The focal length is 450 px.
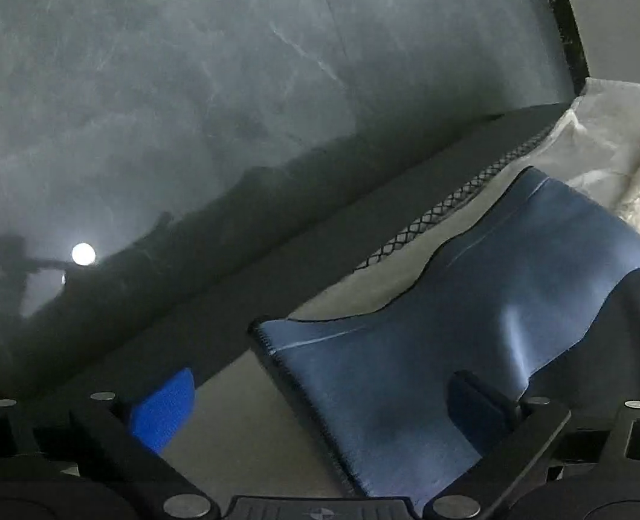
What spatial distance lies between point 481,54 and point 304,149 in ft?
2.08

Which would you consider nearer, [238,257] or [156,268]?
[156,268]

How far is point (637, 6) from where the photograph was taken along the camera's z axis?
3.521 feet

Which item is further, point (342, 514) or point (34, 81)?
point (34, 81)

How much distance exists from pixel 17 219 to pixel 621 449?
1.870 ft

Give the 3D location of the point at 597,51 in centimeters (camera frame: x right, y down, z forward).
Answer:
(98.2, -74.9, 127.2)

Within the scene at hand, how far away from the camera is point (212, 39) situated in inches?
23.22

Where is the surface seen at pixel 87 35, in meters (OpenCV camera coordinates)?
(-0.299, -0.291, 0.479)

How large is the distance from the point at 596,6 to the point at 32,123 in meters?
1.67

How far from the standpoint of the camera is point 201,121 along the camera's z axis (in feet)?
1.95

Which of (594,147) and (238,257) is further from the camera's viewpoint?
(238,257)

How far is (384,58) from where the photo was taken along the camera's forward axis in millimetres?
803

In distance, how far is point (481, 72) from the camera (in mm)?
1014

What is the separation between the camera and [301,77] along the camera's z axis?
69.0 cm

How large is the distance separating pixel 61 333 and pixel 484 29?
1.15 meters

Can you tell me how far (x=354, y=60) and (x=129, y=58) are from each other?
0.40 metres

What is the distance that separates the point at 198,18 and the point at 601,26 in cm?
140.4

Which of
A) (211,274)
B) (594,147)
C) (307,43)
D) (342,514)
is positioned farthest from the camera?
(307,43)

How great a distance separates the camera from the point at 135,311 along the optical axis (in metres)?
0.55

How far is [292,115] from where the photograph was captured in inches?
26.95

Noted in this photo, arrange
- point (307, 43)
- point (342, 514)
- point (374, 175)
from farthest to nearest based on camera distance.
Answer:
point (374, 175)
point (307, 43)
point (342, 514)

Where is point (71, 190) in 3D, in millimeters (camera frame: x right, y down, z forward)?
(-301, -85, 490)

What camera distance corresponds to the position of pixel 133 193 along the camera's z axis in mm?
541
